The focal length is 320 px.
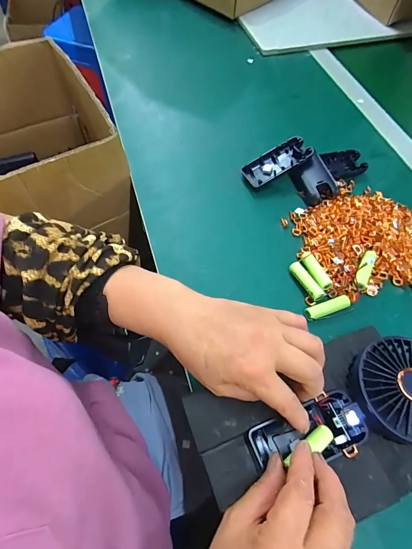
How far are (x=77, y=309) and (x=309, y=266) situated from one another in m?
0.251

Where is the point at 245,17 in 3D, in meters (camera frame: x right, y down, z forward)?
(0.080, -0.527, 0.660)

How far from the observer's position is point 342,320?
351 millimetres

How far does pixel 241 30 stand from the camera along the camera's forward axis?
0.659 m

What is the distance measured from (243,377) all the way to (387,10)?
0.883m

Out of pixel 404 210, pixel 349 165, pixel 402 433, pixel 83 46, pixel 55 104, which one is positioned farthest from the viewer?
pixel 83 46

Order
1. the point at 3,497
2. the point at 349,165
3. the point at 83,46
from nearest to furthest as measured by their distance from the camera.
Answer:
the point at 3,497
the point at 349,165
the point at 83,46

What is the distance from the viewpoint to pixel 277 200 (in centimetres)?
44.0

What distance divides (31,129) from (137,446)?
581 millimetres

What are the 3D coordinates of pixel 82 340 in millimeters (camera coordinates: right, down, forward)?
(-126, 67, 327)

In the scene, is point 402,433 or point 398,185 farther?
point 398,185

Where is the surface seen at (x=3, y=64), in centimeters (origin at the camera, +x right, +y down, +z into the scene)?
(-30.9, -32.1, 49.2)

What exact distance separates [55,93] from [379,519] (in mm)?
723

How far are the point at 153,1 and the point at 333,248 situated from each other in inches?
29.16

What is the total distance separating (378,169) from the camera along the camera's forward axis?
46.7 cm

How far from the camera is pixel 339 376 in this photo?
320mm

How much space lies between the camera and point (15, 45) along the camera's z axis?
485mm

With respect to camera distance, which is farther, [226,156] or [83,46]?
[83,46]

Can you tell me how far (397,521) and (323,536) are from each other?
12.8 cm

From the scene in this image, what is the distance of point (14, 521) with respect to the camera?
0.163 meters

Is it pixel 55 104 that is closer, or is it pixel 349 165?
pixel 349 165

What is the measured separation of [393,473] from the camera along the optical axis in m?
0.277

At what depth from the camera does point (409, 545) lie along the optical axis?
26.1cm
